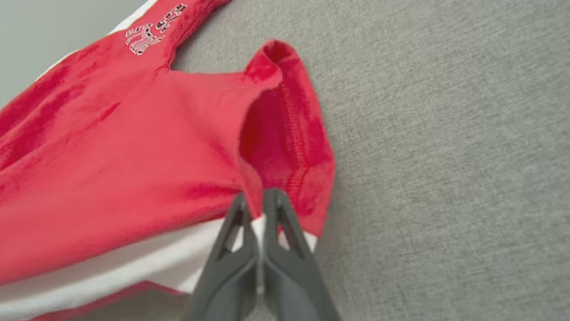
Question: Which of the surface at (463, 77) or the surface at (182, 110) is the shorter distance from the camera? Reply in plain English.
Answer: The surface at (463, 77) is the nearer one.

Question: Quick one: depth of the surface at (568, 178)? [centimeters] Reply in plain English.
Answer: Depth: 12.8 cm.

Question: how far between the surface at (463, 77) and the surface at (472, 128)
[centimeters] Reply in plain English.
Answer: Close to 2.5 cm.

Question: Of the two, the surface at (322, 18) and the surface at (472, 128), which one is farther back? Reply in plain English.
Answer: Farther: the surface at (322, 18)

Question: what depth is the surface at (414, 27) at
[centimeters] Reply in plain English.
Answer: Looks like 18.8 cm.

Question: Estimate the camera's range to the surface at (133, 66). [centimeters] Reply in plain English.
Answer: That's 27.3 cm.

